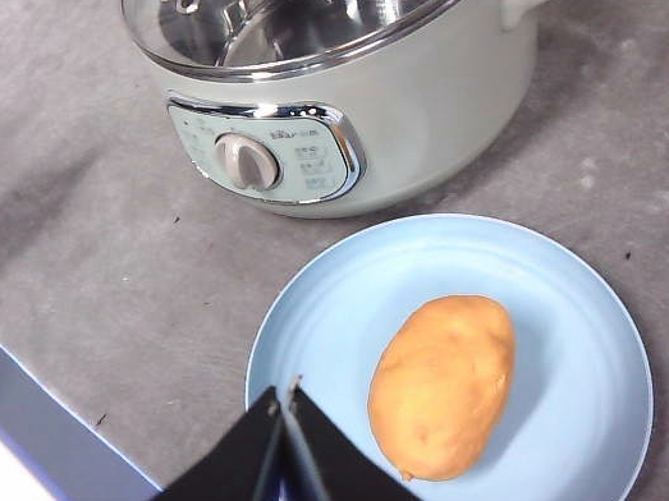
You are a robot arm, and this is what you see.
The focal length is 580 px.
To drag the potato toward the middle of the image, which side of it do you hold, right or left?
left
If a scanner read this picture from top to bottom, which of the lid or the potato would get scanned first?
the lid
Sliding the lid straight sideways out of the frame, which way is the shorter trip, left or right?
left
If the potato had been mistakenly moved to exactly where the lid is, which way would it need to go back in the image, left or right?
right
